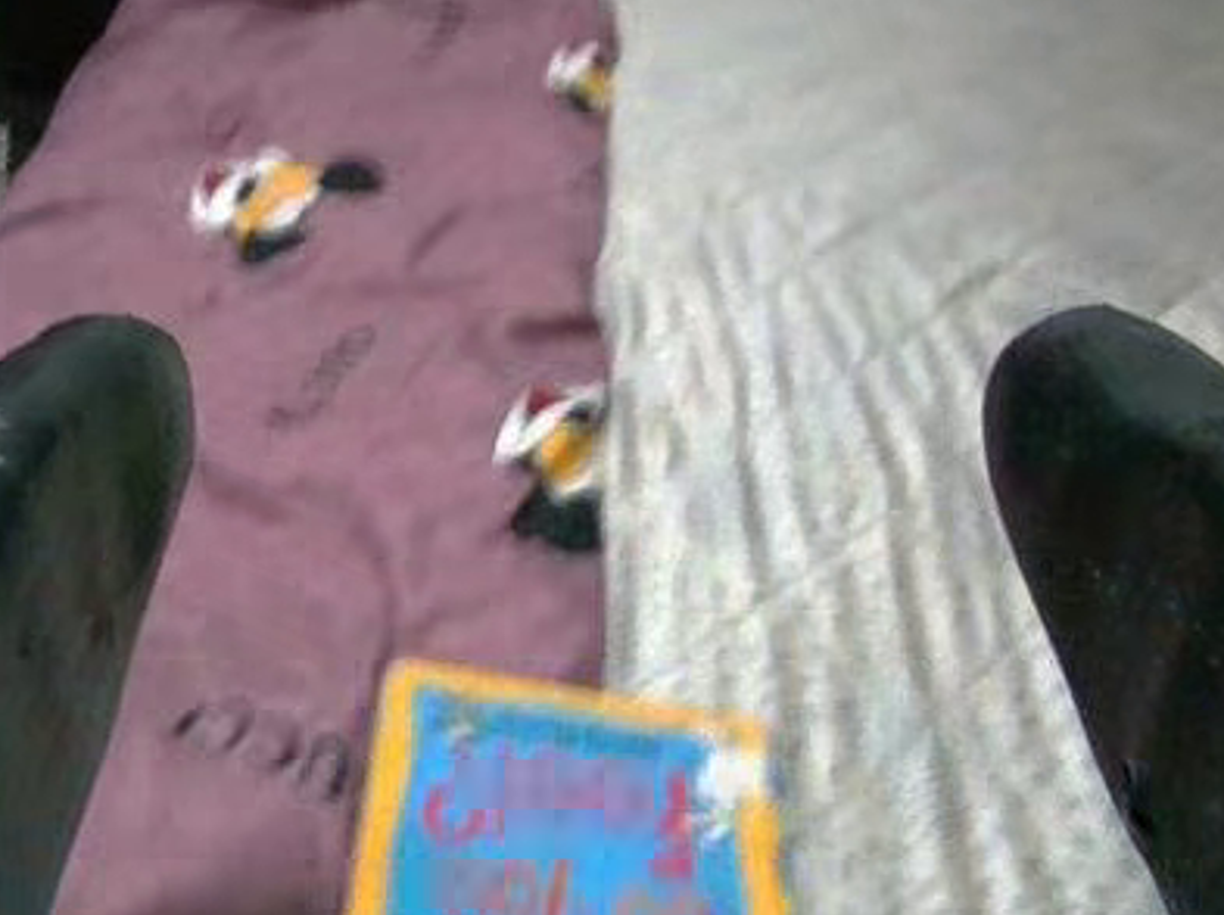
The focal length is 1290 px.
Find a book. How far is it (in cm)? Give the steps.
Location: (568, 888)
Endpoints: (356, 858), (777, 858)
Size in pixels = 777 - 356 = 421 px
Real size ≈ 15.4 cm
Depth = focal length * real size / size in pixels = 1290 * 15.4 / 421 = 47.2 cm
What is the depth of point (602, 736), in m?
0.50
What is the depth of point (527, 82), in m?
1.03
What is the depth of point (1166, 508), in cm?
7.6
